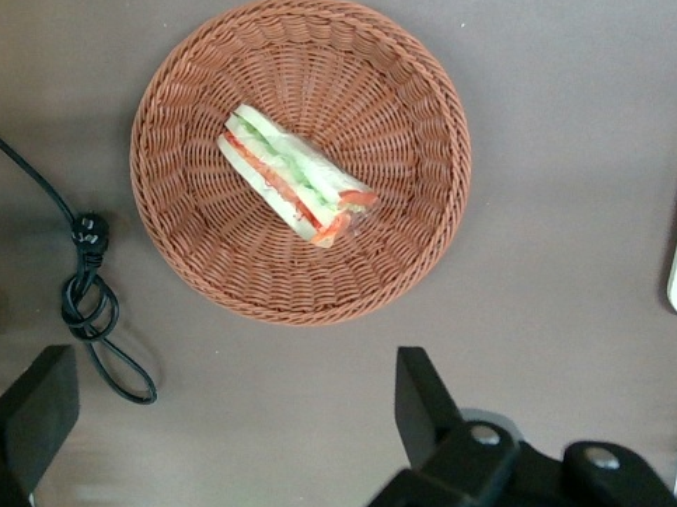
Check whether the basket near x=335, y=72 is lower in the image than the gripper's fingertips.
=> No
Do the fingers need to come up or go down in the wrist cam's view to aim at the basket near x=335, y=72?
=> Up
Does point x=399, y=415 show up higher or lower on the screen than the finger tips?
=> Lower
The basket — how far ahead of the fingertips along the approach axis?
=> 33.7 centimeters
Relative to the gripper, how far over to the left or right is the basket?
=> Right: 6.2 centimeters
